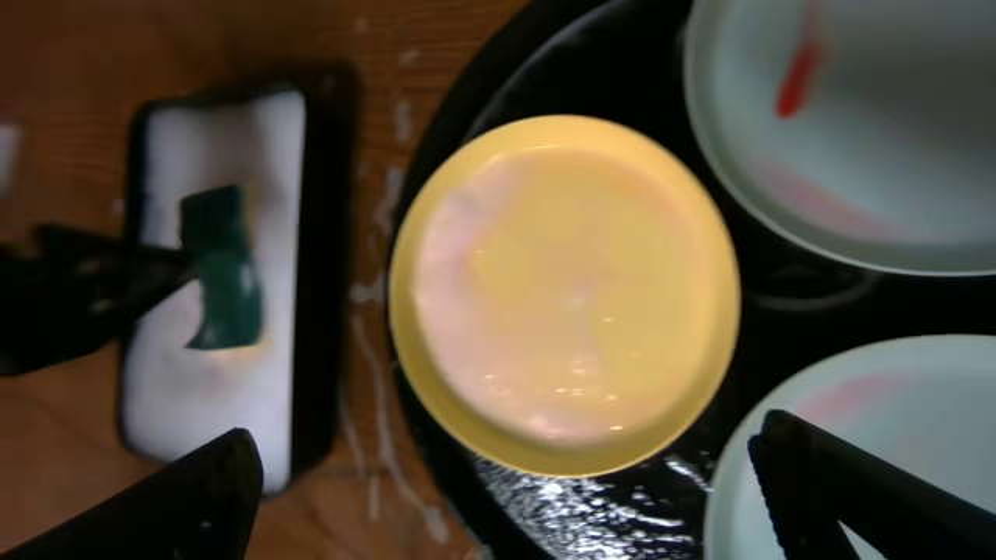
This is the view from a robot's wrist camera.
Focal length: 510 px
If I pad the canvas so the green sponge ends up centred, which side needs the extra padding, right or left?
left
Suppose a grasp at the current spot misses the green sponge. Seen from the camera, which side of the empty grasp is the green sponge on, left or right?
left
